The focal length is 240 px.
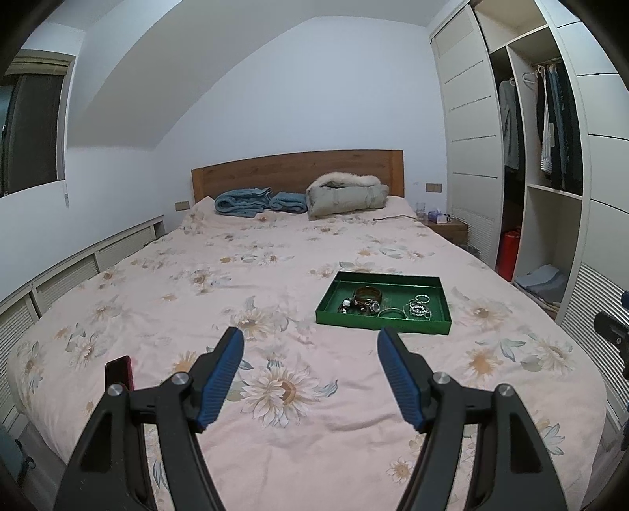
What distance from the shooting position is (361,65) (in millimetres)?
1640

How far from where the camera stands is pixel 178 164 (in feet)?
6.40

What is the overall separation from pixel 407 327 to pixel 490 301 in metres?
0.28

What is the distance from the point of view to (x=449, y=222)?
5.711 feet

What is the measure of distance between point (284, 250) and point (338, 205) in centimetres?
64.3

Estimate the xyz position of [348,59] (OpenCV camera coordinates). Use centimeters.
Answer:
(30.4, -175.6, 162.6)

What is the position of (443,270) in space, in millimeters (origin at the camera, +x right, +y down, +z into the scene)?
(433, 47, 730)

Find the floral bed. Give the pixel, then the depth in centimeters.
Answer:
[275,252], 101.5 centimeters

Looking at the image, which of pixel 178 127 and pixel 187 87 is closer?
pixel 187 87

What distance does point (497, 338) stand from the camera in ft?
1.25

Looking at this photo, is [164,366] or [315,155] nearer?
[164,366]

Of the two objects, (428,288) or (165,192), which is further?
(165,192)

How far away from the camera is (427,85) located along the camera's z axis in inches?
65.32

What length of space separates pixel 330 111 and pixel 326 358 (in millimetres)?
1980

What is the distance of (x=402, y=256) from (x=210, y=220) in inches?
53.51

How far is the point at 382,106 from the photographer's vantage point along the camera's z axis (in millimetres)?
1760

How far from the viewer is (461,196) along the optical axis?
1778mm

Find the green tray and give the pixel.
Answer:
(383,324)

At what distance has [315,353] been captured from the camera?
1.420ft
